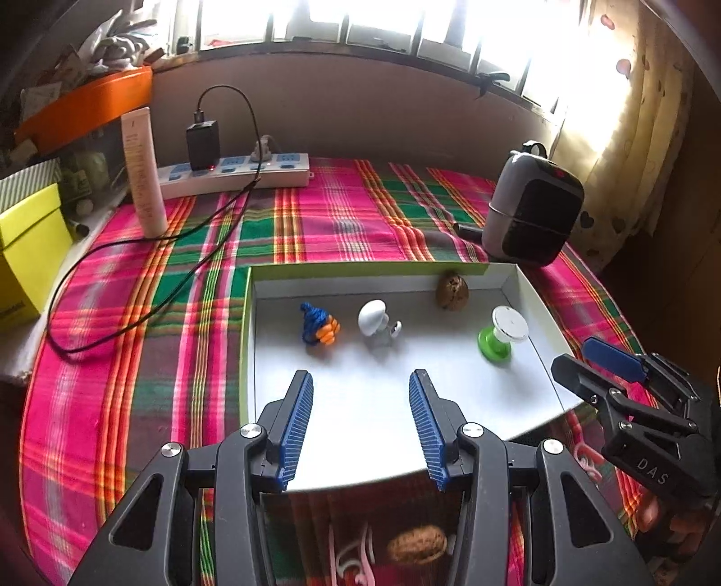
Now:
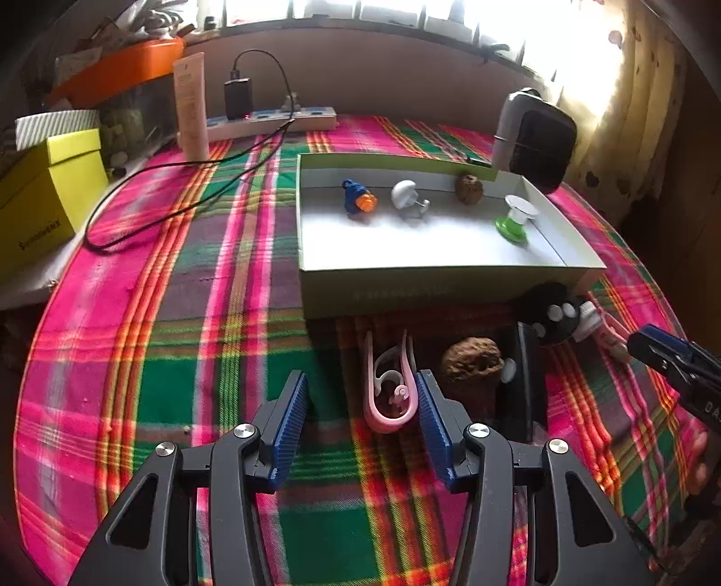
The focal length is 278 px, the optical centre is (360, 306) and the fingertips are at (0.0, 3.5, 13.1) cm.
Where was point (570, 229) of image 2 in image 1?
[560, 338]
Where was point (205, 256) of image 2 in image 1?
[159, 398]
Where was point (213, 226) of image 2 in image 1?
[164, 353]
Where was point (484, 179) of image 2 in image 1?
[471, 275]
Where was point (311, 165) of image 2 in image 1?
[267, 276]
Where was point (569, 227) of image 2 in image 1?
[559, 335]
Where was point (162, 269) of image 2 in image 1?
[121, 404]
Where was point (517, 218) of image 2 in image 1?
[502, 338]
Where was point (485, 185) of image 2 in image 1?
[472, 281]
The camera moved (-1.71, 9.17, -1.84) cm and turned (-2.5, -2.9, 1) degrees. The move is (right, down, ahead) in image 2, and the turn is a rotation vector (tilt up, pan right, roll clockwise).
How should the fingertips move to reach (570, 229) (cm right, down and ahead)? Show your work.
Match in image 1: (560, 338)
Lens distortion: too large to triangulate
Depth by eye ≈ 19.6 cm
Right of the camera ≈ 19.4 cm
Down from the camera ≈ -7.2 cm
Offset = (right, down, depth) − fingertips = (19.4, -7.2, 19.6) − (0.0, 3.5, 13.1) = (19.4, -10.7, 6.5) cm
Between the fingers? no
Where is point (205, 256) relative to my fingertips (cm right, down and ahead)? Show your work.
Match in image 1: (159, 398)
Lens distortion: too large to triangulate
Depth by eye ≈ 17.1 cm
Right of the camera ≈ -10.8 cm
Down from the camera ≈ -3.5 cm
Offset = (right, down, depth) − fingertips = (-10.8, -3.5, 17.1) − (0.0, 3.5, 13.1) = (-10.8, -7.0, 4.0) cm
Between the fingers? no
